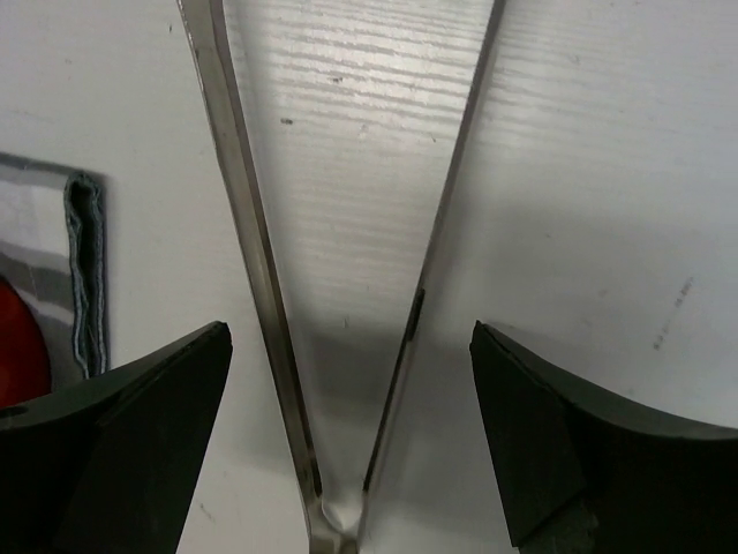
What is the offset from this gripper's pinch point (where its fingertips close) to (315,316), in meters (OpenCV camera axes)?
(-0.014, -0.004, 0.021)

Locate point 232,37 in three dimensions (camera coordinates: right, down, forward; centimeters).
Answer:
(-4.6, -8.3, 15.0)

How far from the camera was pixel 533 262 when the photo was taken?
15.1 cm

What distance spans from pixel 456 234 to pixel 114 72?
13.5 cm

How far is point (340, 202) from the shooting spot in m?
0.158

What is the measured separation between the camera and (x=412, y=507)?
183 millimetres

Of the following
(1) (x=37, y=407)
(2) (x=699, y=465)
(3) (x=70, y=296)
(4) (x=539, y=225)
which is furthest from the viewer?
(3) (x=70, y=296)

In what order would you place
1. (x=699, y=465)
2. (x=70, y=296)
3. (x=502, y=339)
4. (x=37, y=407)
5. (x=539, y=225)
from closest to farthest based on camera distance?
(x=699, y=465), (x=37, y=407), (x=502, y=339), (x=539, y=225), (x=70, y=296)

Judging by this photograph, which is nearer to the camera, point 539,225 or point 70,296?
point 539,225

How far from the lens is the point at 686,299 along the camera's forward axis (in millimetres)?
145

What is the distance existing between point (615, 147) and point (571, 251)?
0.112 ft

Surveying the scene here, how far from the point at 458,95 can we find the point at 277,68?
6.1 centimetres

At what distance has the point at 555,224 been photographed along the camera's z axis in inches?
5.77

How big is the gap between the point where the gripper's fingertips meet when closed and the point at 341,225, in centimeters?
3.9

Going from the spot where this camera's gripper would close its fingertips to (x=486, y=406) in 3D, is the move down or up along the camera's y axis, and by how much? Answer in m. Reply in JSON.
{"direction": "down", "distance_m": 0.020}

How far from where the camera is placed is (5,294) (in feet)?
0.595

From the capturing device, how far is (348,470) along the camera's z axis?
7.27 inches

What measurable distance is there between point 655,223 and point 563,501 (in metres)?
0.100

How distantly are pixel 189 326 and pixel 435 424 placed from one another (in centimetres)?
10.5

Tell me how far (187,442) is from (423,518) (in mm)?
112

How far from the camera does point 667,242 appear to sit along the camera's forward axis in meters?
0.142

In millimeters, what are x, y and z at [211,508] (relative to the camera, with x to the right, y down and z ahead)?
(-72, 102, 204)

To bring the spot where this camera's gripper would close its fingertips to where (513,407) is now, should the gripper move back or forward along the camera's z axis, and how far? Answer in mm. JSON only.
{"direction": "back", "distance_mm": 40}

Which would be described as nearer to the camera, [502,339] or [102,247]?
[502,339]

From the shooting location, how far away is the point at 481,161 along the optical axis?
146 mm

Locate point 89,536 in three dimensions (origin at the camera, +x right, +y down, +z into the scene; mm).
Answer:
(-49, 44, 78)
